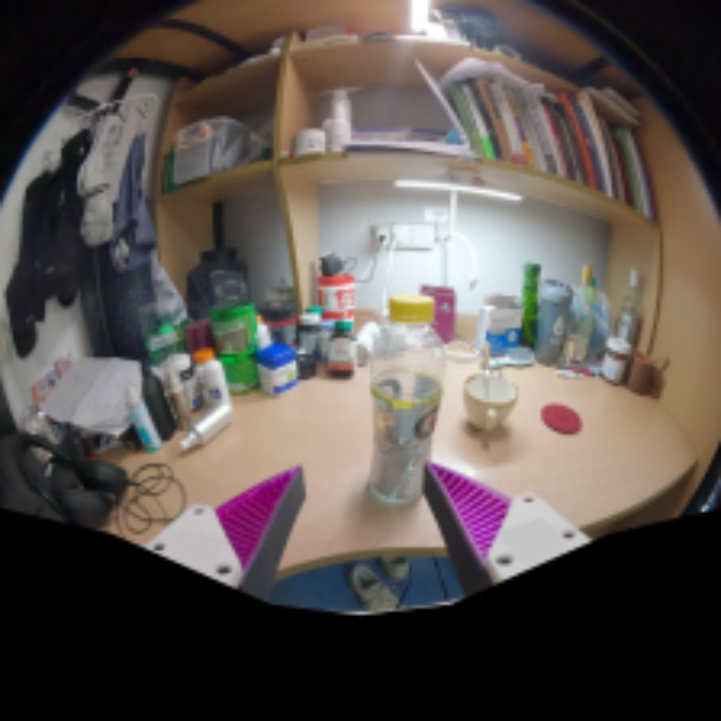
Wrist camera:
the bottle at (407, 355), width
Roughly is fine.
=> 59 millimetres.
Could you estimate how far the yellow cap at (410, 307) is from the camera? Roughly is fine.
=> 231 millimetres.
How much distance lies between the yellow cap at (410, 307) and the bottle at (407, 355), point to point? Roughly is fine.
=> 41 millimetres.
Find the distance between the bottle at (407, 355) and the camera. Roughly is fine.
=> 231 millimetres.
